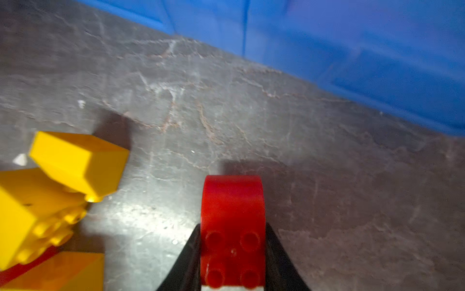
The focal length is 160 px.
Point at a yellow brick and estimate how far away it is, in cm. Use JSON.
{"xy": [71, 271], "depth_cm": 9.8}
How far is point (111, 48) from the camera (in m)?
0.117
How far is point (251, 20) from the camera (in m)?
0.061
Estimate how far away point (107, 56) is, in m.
0.117
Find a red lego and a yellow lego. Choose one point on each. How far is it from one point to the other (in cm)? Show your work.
Red lego: pixel (233, 225), depth ~ 7.8 cm
Yellow lego: pixel (80, 160), depth ~ 8.5 cm
Offset across the image ~ 8.4 cm
Depth offset = 8.5 - 7.8 = 0.7 cm
Total distance = sqrt(offset across the image**2 + depth offset**2) = sqrt(8.4**2 + 0.7**2) = 8.4 cm
